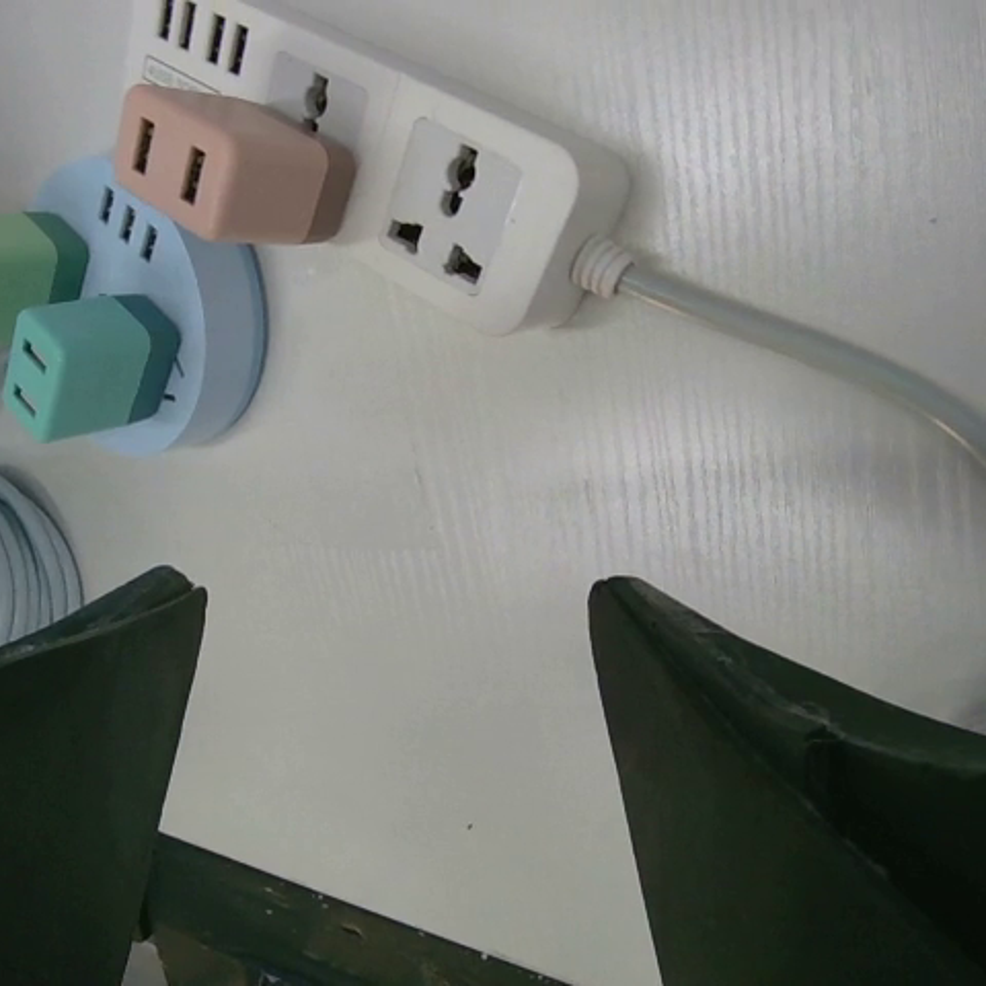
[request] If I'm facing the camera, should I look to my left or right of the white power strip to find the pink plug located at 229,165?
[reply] right
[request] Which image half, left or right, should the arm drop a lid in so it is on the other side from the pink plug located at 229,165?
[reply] right
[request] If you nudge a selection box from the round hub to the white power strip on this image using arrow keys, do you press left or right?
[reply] right
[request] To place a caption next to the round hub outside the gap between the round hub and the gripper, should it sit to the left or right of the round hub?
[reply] left
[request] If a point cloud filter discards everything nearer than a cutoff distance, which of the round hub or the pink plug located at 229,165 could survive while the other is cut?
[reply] the round hub
